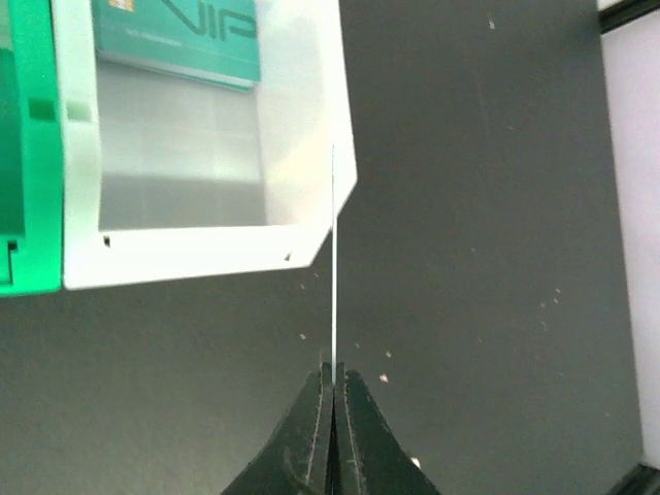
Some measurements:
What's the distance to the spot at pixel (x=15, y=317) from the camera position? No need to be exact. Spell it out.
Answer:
seven inches
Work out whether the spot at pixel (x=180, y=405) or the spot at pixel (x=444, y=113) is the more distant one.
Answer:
the spot at pixel (x=444, y=113)
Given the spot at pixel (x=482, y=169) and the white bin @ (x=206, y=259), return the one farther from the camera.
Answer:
the spot at pixel (x=482, y=169)
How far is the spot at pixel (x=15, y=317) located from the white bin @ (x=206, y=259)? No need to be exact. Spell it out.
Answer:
three inches
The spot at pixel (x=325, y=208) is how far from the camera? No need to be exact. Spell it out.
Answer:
eight inches
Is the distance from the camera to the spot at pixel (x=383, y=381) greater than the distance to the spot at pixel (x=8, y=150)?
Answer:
yes
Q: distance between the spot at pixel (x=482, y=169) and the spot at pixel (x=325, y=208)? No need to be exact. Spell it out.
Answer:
ten inches
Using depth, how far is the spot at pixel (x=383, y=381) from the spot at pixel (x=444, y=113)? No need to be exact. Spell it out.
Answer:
ten inches
